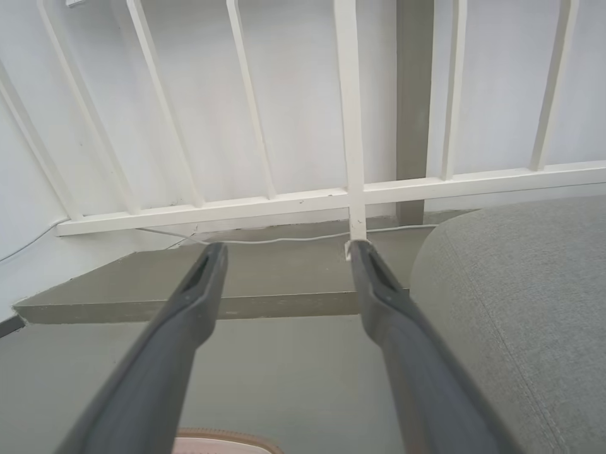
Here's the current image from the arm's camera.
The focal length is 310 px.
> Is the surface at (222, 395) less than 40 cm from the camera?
No
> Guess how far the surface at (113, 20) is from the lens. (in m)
0.747 m or so.
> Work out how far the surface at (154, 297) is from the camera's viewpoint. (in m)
0.747 m from the camera.
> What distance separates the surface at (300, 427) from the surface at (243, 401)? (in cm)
Around 11.8 cm.
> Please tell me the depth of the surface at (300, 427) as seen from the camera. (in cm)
Close to 51.5 cm.
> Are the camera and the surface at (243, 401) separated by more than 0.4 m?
Yes
